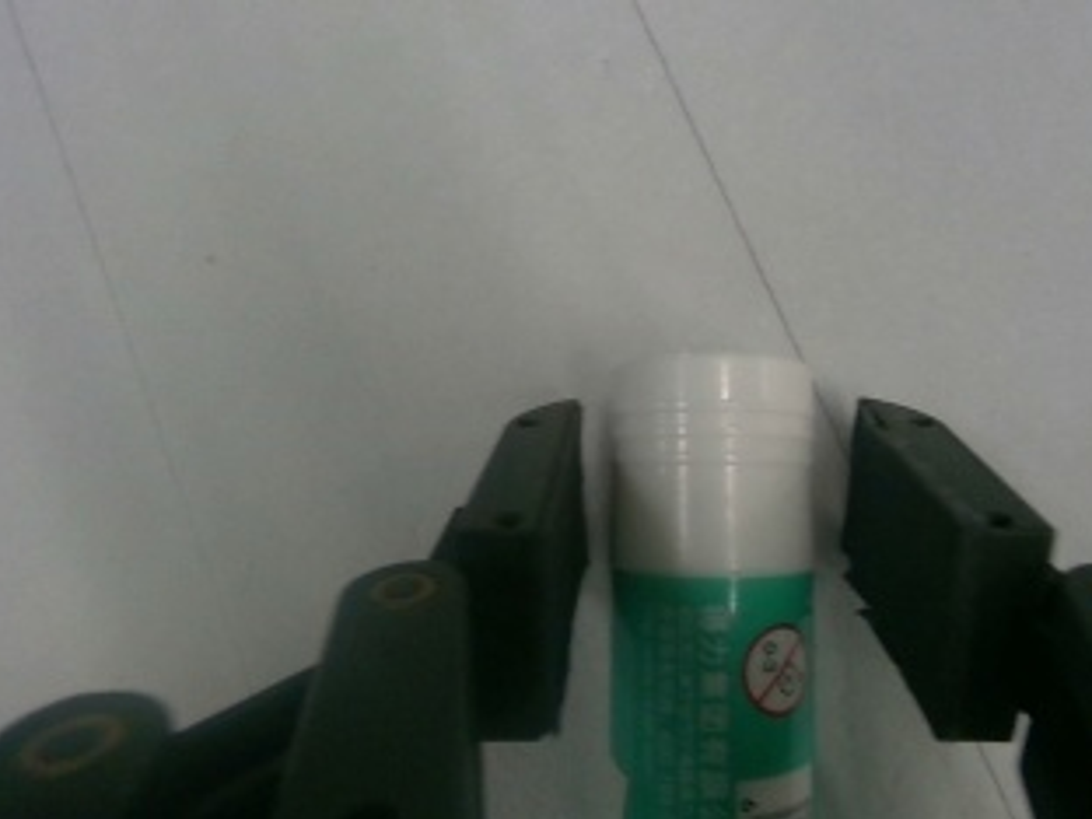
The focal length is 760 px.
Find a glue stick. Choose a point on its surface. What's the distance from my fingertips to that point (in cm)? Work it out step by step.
Where the fingertips would meet: pixel (710, 463), depth ≈ 11.2 cm
Glue stick: pixel (708, 411), depth ≈ 8.6 cm
Ahead = object depth - fingertip depth = 8.6 - 11.2 = -2.6 cm
Right of the fingertips ≈ -0.2 cm
Down from the fingertips ≈ -0.7 cm
Total distance = sqrt(ahead^2 + right^2 + down^2) = sqrt((-2.6)^2 + (-0.2)^2 + (-0.7)^2) = 2.7 cm
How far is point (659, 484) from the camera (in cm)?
8.6
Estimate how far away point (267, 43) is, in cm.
11.9
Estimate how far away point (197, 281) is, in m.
0.115
